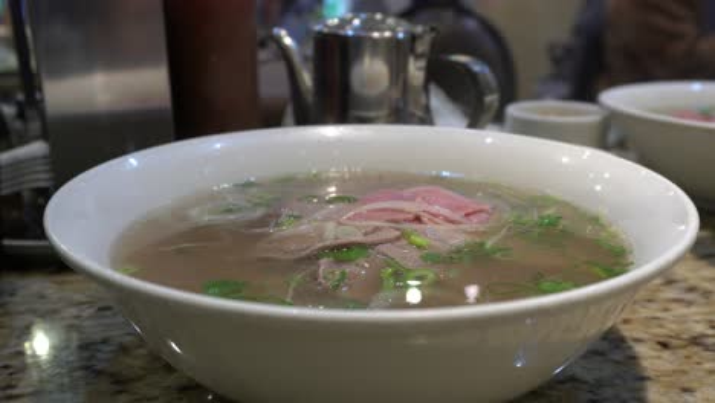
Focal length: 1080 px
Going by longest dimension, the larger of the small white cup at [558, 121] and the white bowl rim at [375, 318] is the white bowl rim.
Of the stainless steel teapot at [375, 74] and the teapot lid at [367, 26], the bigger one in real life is the stainless steel teapot.
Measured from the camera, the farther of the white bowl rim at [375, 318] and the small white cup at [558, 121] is the small white cup.
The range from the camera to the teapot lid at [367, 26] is 736 mm.
